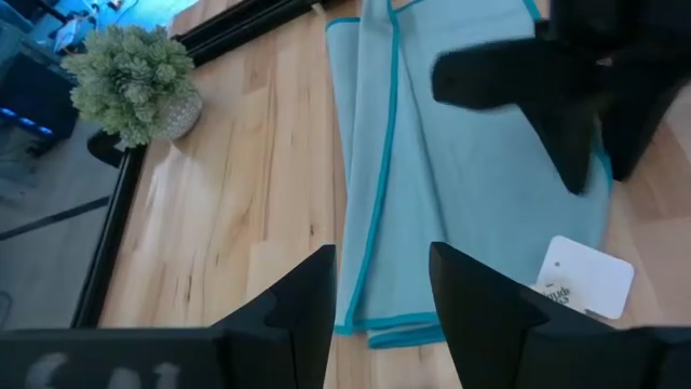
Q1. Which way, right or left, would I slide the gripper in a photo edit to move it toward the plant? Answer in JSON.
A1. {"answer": "left"}

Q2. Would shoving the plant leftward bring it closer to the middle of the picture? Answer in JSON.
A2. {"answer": "no"}

